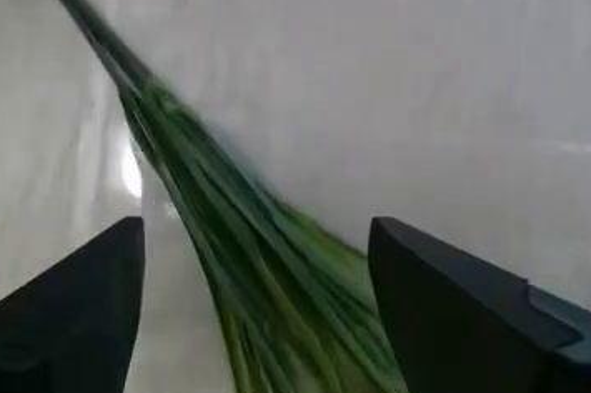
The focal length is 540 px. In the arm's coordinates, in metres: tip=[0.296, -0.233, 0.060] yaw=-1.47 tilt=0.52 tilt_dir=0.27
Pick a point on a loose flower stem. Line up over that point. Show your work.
Loose flower stem: at (238, 250)
Spot straight below the gripper: (271, 242)
Gap right in the picture ≈ -0.010 m
Gap up in the picture ≈ -0.002 m
Picture right, in the arm's axes = (cos(yaw), sin(yaw)) = (cos(-1.47), sin(-1.47)) = (0.101, -0.995)
Picture up, in the arm's axes = (-sin(yaw), cos(yaw)) = (0.995, 0.101)
Move = gap right × picture right + gap up × picture up = -0.010 × (0.101, -0.995) + (-0.002) × (0.995, 0.101) = (-0.003, 0.010) m
Target = tip + move = (0.296, -0.233) + (-0.003, 0.010) = (0.293, -0.223) m
Length of the move = √((-0.003)² + 0.010²) = 0.010 m
Lined up before the move (within 0.02 m)? 0.010 < 0.02, so yes
